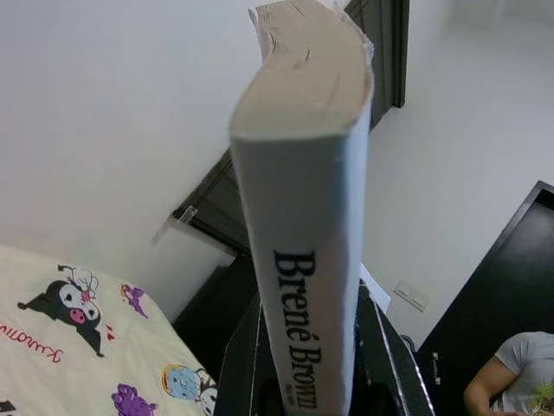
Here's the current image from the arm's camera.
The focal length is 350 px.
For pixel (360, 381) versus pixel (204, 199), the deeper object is pixel (204, 199).
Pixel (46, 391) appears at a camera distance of 63.8 centimeters.
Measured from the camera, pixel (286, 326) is 5.8 centimeters away.
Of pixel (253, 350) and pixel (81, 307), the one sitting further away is pixel (81, 307).
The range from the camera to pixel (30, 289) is 80.5 centimeters.
